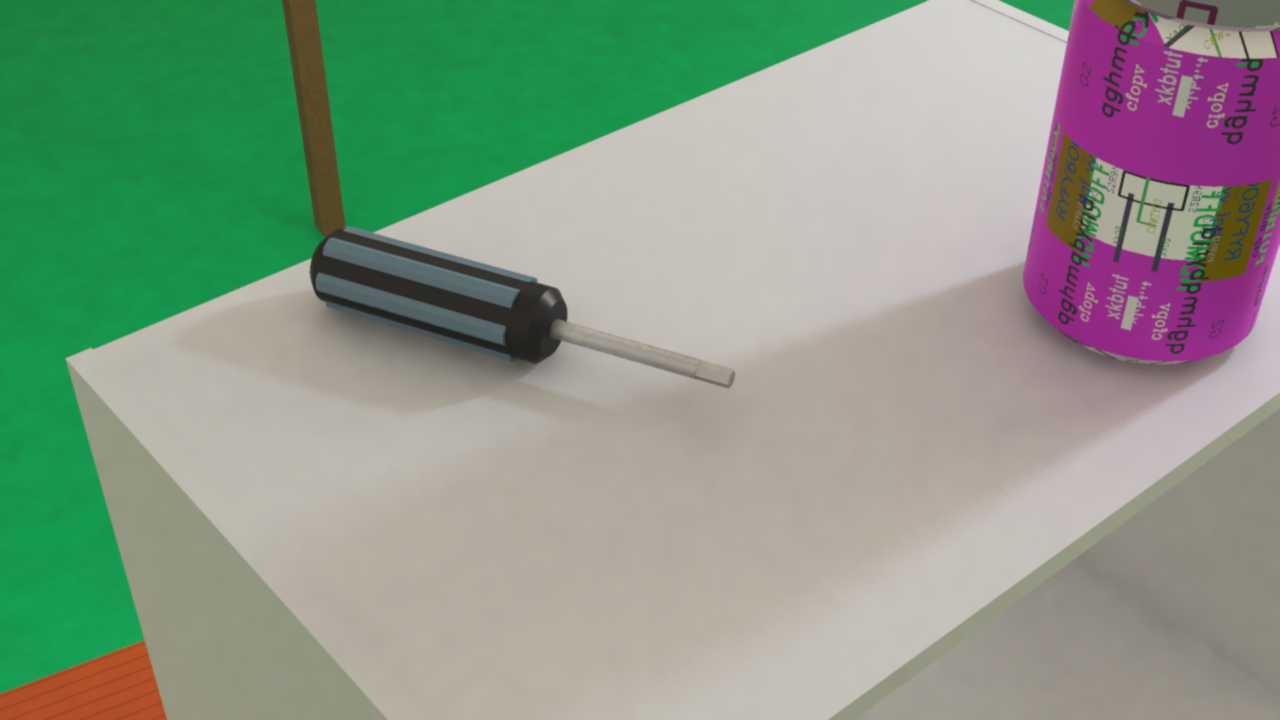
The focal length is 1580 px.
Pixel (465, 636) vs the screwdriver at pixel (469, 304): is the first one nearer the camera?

yes

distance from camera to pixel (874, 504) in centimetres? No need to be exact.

42

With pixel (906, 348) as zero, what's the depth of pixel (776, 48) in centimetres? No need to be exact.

306

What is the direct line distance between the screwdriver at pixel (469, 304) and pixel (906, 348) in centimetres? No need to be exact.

13

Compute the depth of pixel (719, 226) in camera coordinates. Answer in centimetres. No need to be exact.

52

